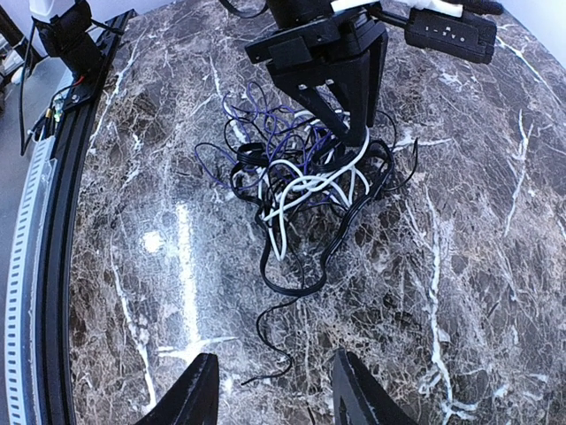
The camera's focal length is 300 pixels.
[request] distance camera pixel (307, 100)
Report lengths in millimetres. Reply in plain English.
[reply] The camera is separated from pixel (307, 100) by 202 mm.
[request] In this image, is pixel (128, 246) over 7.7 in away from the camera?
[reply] Yes
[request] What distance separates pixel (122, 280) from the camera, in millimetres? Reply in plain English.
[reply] The range from the camera to pixel (122, 280) is 256 mm.
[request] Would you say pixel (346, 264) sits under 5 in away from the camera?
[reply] No
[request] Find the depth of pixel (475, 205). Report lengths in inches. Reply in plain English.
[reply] Relative to the camera, pixel (475, 205) sits at a depth of 9.0 in.
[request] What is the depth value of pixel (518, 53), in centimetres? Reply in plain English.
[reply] The camera is separated from pixel (518, 53) by 29.4 cm.
